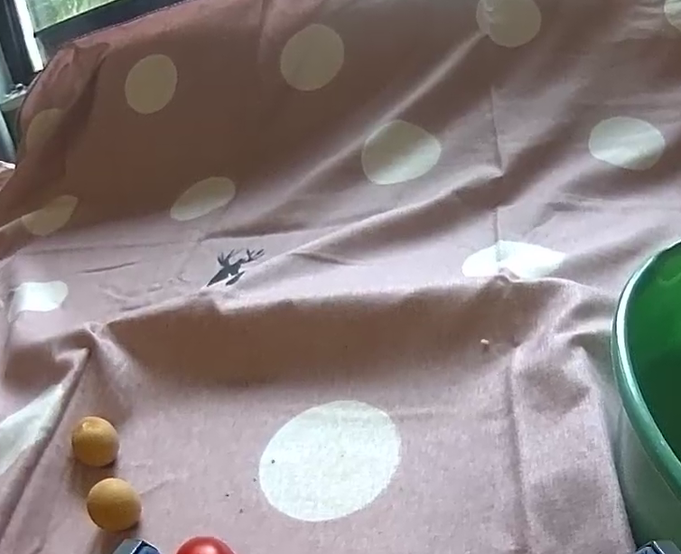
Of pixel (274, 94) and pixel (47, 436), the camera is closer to pixel (47, 436).
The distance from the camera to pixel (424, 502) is 21.3 cm.
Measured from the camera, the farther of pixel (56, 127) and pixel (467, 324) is pixel (56, 127).
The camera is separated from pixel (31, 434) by 25.7 cm.
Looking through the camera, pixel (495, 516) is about 19.0 cm away.
